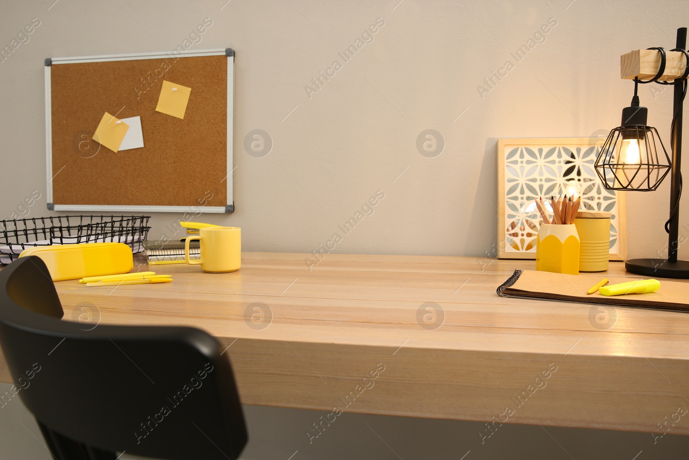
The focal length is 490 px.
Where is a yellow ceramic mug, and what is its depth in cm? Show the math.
Pixel: (217, 249)
Edge pixels: (184, 251), (241, 248)
Span in the image = sqrt((241 - 184)^2 + (251 - 248)^2) = 57 px
Real span: about 10.7 cm
Distance from the camera = focal length * real span / span in the image = 490 * 10.7 / 57 = 92.0 cm
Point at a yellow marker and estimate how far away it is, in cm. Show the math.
Pixel: (129, 279)
Edge pixels: (83, 283), (172, 276)
Span in the image = sqrt((172 - 83)^2 + (283 - 276)^2) = 89 px
Real span: about 14.9 cm
Distance from the camera = focal length * real span / span in the image = 490 * 14.9 / 89 = 82.0 cm
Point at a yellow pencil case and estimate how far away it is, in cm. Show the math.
Pixel: (84, 259)
Edge pixels: (20, 256), (132, 259)
Span in the image = sqrt((132 - 20)^2 + (259 - 256)^2) = 112 px
Real span: about 19.4 cm
Distance from the camera = focal length * real span / span in the image = 490 * 19.4 / 112 = 84.9 cm
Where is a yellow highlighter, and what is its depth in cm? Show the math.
Pixel: (116, 276)
Edge pixels: (79, 280), (155, 273)
Span in the image = sqrt((155 - 79)^2 + (280 - 273)^2) = 76 px
Real span: about 12.8 cm
Distance from the camera = focal length * real span / span in the image = 490 * 12.8 / 76 = 82.5 cm
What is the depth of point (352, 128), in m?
1.213
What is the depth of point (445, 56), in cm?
116.9
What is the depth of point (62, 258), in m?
0.833
